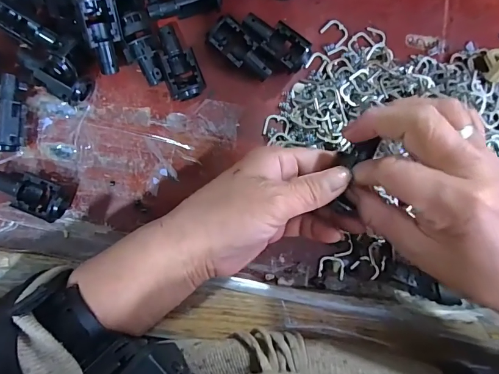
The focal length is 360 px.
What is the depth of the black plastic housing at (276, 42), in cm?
26.2
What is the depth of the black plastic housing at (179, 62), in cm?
26.0
